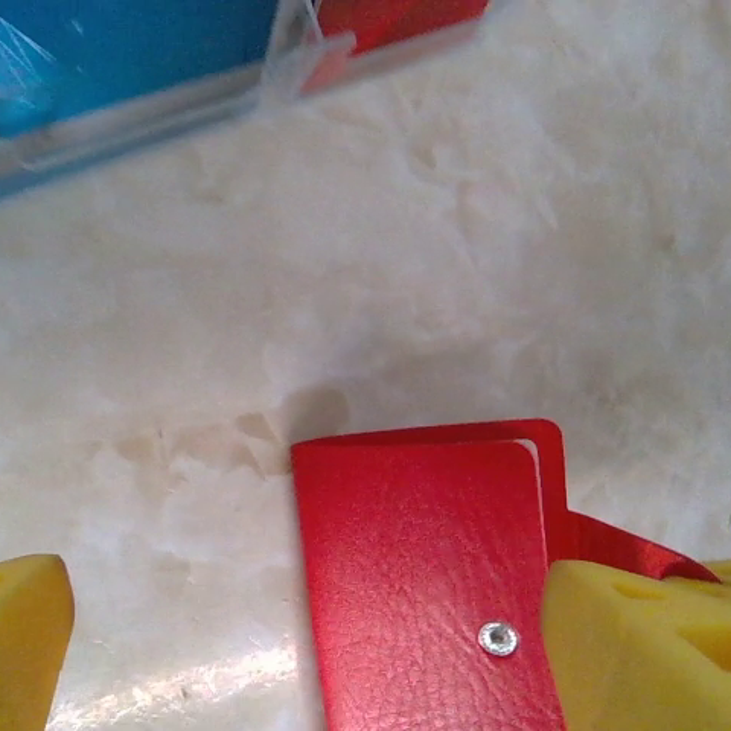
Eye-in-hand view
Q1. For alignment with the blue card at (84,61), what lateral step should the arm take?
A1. Left: 4.9 centimetres

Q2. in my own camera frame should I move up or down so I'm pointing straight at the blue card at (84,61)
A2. Up

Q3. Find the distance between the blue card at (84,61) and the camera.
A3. 13.0 centimetres

